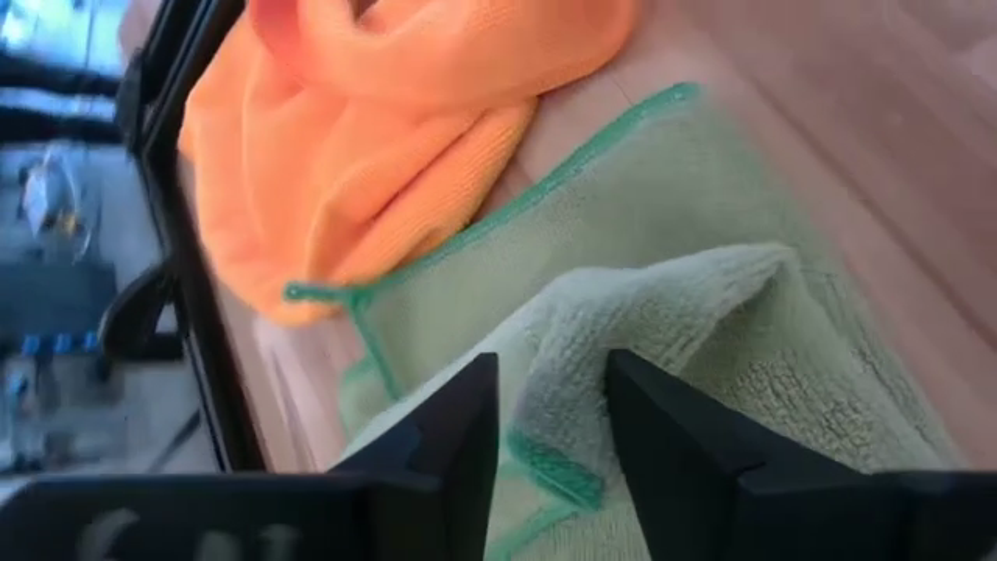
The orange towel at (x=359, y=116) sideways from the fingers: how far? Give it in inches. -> 2.9in left
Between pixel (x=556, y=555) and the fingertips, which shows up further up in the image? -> the fingertips
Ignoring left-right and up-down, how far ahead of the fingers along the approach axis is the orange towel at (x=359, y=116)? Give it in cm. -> 13.8cm
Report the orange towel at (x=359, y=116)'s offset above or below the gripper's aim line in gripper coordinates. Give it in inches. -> 2.0in up
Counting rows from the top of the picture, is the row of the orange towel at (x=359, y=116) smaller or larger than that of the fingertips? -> smaller
